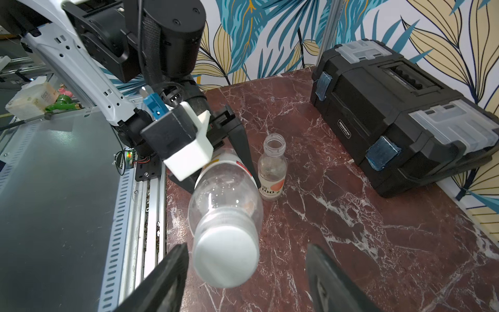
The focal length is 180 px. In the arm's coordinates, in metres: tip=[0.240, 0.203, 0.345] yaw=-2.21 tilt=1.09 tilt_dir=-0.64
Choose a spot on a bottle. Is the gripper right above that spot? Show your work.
Bottle: at (226, 207)
Spot straight below the gripper: (246, 253)
Gap right in the image: about -0.011 m
Gap up in the image: about 0.024 m
Image right, in the arm's axes = (cos(yaw), sin(yaw)) = (cos(-2.21), sin(-2.21)) = (-0.597, -0.803)
Image up, in the arm's axes = (-sin(yaw), cos(yaw)) = (0.803, -0.597)
Move = gap right * image right + gap up * image up = -0.011 * (-0.597, -0.803) + 0.024 * (0.803, -0.597) = (0.026, -0.005) m
Target = tip + move = (0.240, 0.203) + (0.026, -0.005) = (0.266, 0.198) m
Length of the move = sqrt(0.026^2 + (-0.005)^2) = 0.026 m
Lined up (within 0.02 m)? 0.026 >= 0.02, so no
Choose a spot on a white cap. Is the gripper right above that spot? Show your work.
White cap: at (226, 252)
Spot straight below the gripper: (246, 253)
Gap right in the image: about -0.010 m
Gap up in the image: about 0.000 m
Image right, in the arm's axes = (cos(yaw), sin(yaw)) = (cos(-2.21), sin(-2.21)) = (-0.597, -0.803)
Image up, in the arm's axes = (-sin(yaw), cos(yaw)) = (0.803, -0.597)
Move = gap right * image right + gap up * image up = -0.010 * (-0.597, -0.803) + 0.000 * (0.803, -0.597) = (0.006, 0.008) m
Target = tip + move = (0.240, 0.203) + (0.006, 0.008) = (0.246, 0.211) m
Length of the move = sqrt(0.006^2 + 0.008^2) = 0.010 m
Lined up (within 0.02 m)? 0.010 < 0.02, so yes
